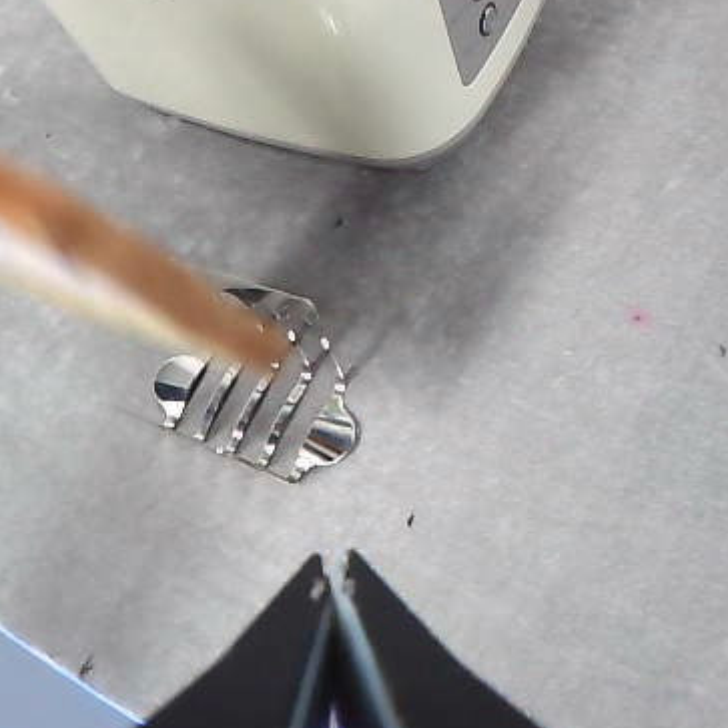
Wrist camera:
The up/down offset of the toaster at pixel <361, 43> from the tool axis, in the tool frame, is 7.5 centimeters up.
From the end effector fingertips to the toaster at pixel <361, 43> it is 30.1 centimeters.
